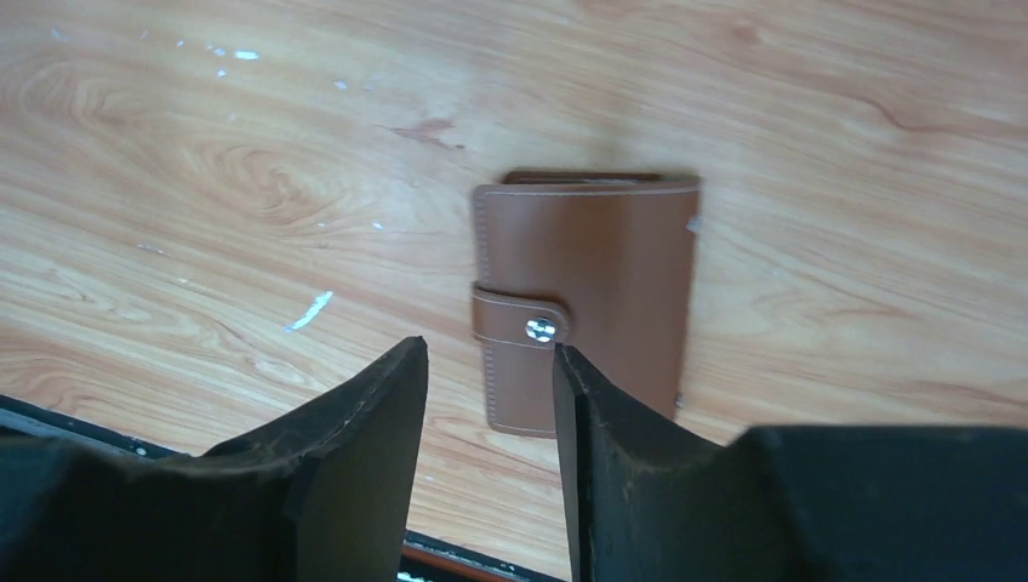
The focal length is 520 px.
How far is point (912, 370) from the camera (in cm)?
19.9
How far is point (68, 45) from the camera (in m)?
0.203
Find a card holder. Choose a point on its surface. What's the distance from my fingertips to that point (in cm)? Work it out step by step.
Where the fingertips would meet: pixel (487, 351), depth ≈ 14.9 cm
Card holder: pixel (583, 235), depth ≈ 19.1 cm
Forward = object depth - fingertip depth = 19.1 - 14.9 = 4.2 cm
Right of the fingertips ≈ 3.3 cm
Down from the fingertips ≈ -3.7 cm
Distance = √(forward² + right² + down²) = √(4.2² + 3.3² + (-3.7)²) = 6.5 cm
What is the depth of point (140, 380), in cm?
26.5
